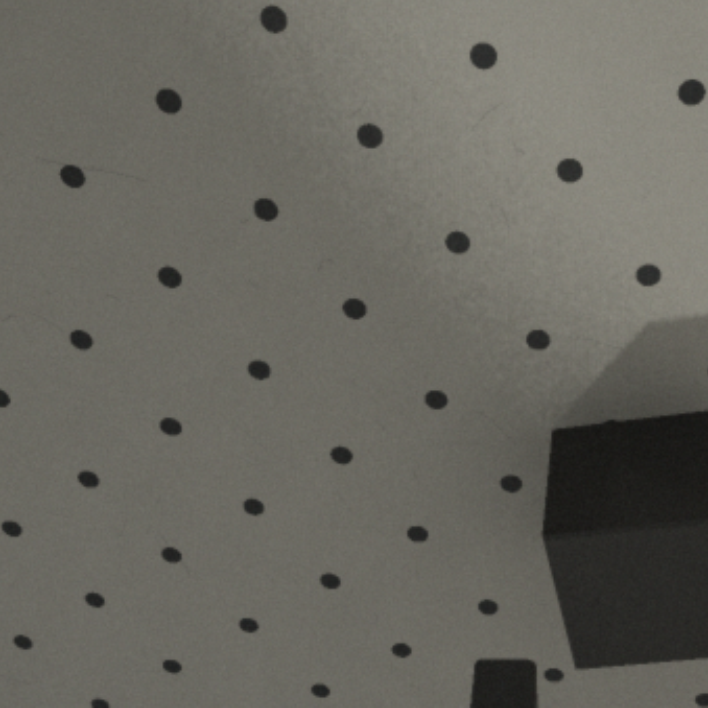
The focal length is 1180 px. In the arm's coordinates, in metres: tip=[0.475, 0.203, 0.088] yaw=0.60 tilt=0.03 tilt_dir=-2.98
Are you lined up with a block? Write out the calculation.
Block: pixel (646, 541)
Where the gripper would land: (660, 291)
Offset right in the picture ≈ -0.002 m
Offset up in the picture ≈ -0.028 m
Picture right, in the arm's axes = (cos(yaw), sin(yaw)) = (cos(0.60), sin(0.60)) = (0.825, 0.565)
Picture up, in the arm's axes = (-sin(yaw), cos(yaw)) = (-0.565, 0.825)
Move = offset right * picture right + offset up * picture up = -0.002 * (0.825, 0.565) + (-0.028) * (-0.565, 0.825) = (0.014, -0.024) m
Target = tip + move = (0.475, 0.203) + (0.014, -0.024) = (0.489, 0.179) m
Length of the move = sqrt(0.014^2 + (-0.024)^2) = 0.028 m
Lined up (within 0.02 m)? 0.028 >= 0.02, so no
